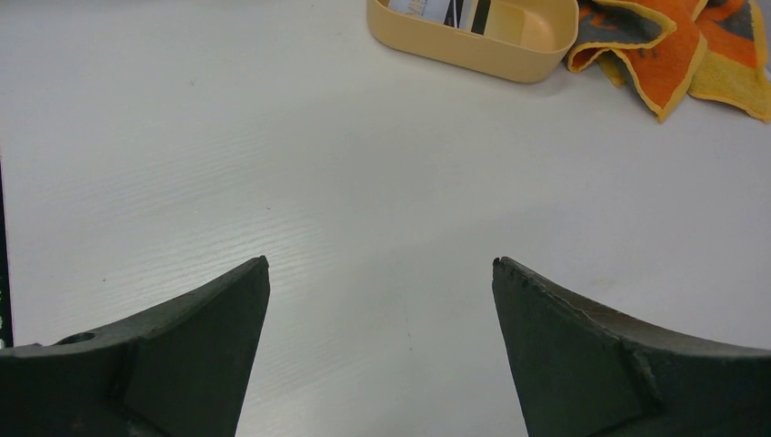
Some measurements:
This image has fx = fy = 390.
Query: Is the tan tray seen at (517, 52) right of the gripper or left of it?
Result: Looks like right.
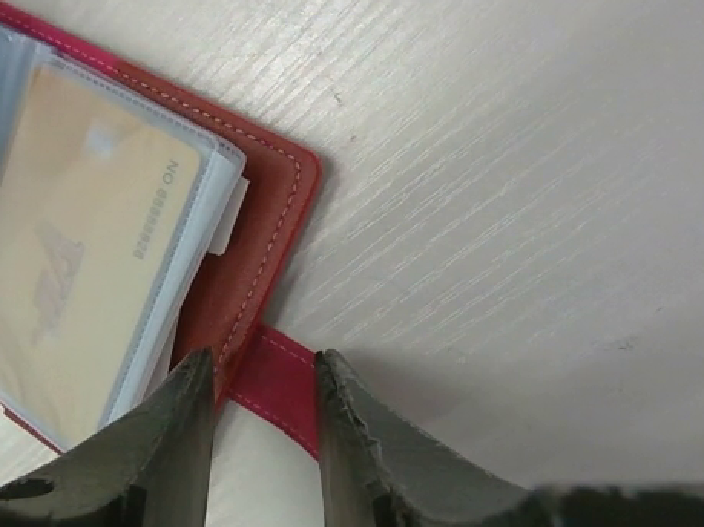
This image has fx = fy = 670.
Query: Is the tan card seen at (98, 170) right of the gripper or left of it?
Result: Looks like left.
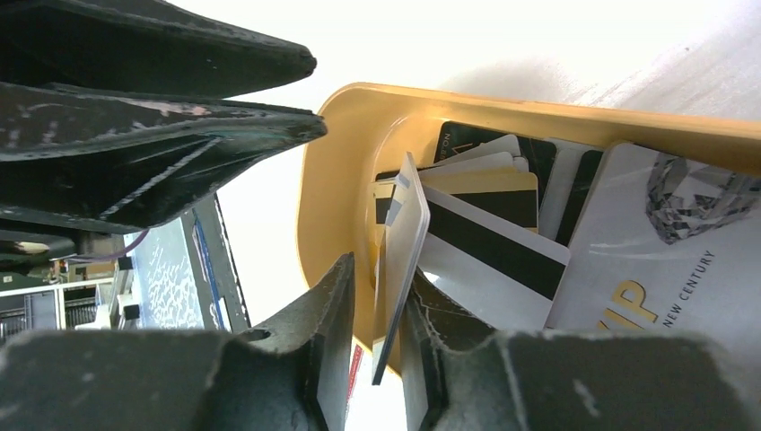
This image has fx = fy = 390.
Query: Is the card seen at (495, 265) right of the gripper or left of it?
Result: Looks like right.
